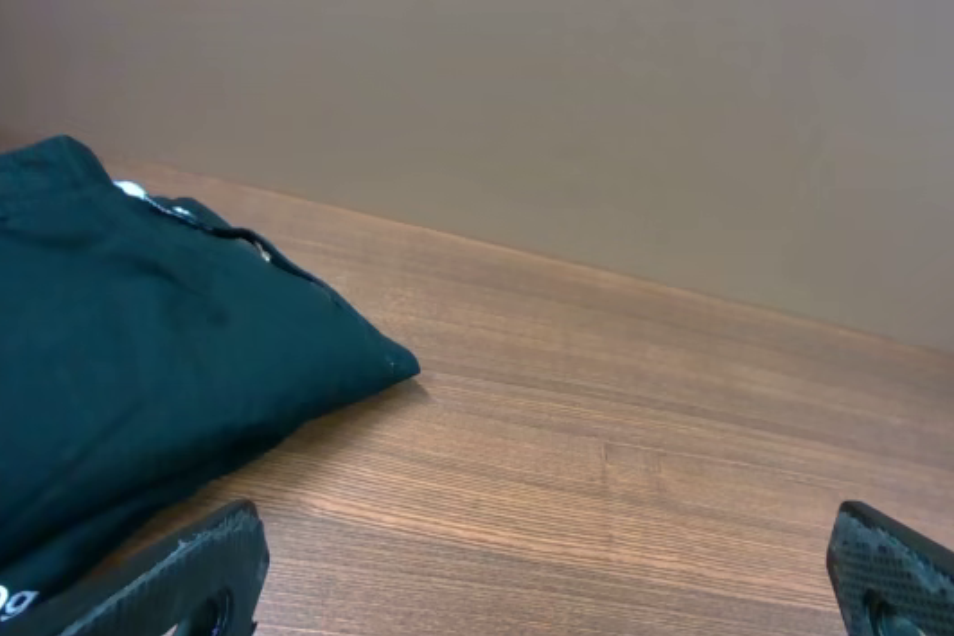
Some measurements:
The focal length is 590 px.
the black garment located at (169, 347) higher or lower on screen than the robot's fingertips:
higher
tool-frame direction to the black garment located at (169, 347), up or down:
down
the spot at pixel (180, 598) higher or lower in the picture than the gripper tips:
lower
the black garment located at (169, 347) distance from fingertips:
24.8 centimetres
